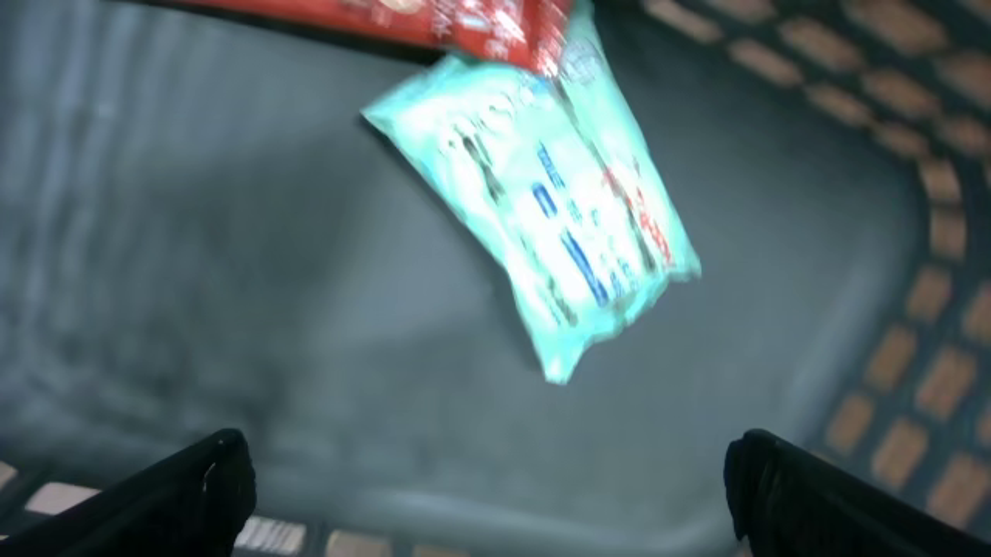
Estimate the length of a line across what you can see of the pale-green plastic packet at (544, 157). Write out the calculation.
Real span: about 10.7 cm
Opposite edges: (479, 62), (647, 307)
Span in the image = sqrt((647 - 479)^2 + (307 - 62)^2) = 297 px
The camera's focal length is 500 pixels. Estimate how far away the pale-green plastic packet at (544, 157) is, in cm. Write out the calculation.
Distance from the camera = focal length * real span / span in the image = 500 * 10.7 / 297 = 18.0 cm
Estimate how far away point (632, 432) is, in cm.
24.0
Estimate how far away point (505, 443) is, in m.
0.228
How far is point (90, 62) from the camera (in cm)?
15.9
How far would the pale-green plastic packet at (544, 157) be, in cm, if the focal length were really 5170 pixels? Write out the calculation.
Distance from the camera = focal length * real span / span in the image = 5170 * 10.7 / 297 = 186.3 cm
